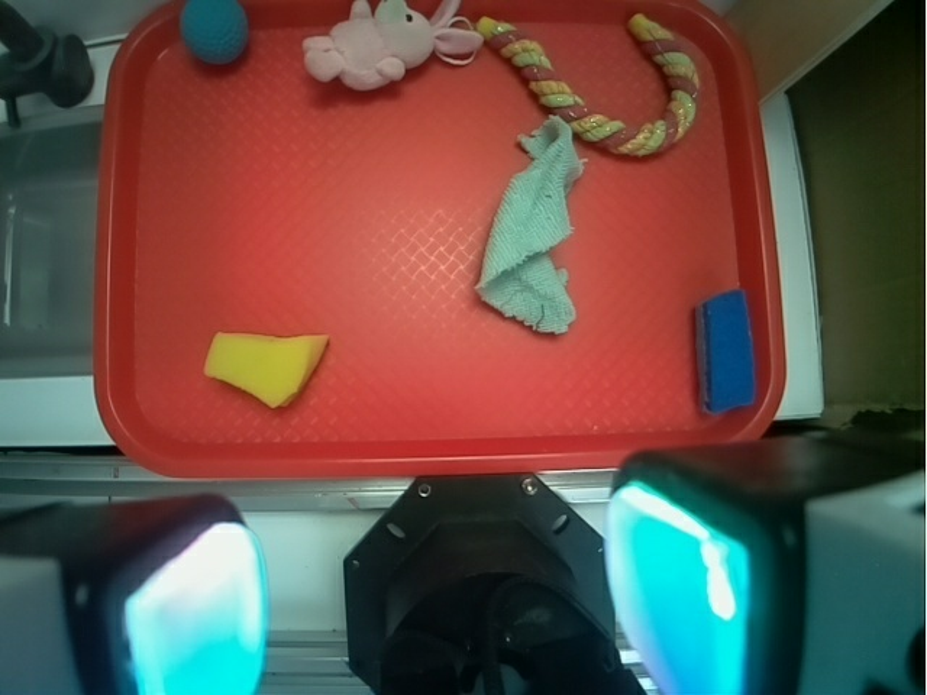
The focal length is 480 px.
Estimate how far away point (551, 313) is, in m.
0.261
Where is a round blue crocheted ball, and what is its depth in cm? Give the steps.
Pixel: (215, 26)
Edge pixels: (181, 32), (248, 32)
Span in pixels = 248 - 181 = 67 px
Physical span ≈ 3.8 cm
Distance from the camera = focal length * physical span / span in pixels = 480 * 3.8 / 67 = 27.2 cm
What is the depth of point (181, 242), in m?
0.278
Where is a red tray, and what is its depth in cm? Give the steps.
Pixel: (362, 433)
Edge pixels: (99, 239), (774, 239)
Span in pixels = 774 - 99 = 675 px
Physical span ≈ 39.0 cm
Distance from the camera = focal length * physical span / span in pixels = 480 * 39.0 / 675 = 27.7 cm
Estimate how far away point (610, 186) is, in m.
0.282
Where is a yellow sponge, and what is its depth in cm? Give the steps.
Pixel: (267, 365)
Edge pixels: (204, 368), (313, 371)
Span in pixels = sqrt((313 - 204)^2 + (371 - 368)^2) = 109 px
Physical span ≈ 5.9 cm
Distance from the camera = focal length * physical span / span in pixels = 480 * 5.9 / 109 = 26.0 cm
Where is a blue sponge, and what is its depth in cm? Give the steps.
Pixel: (724, 351)
Edge pixels: (720, 294), (730, 411)
Span in pixels = sqrt((730 - 720)^2 + (411 - 294)^2) = 117 px
Physical span ≈ 6.7 cm
Distance from the camera = focal length * physical span / span in pixels = 480 * 6.7 / 117 = 27.5 cm
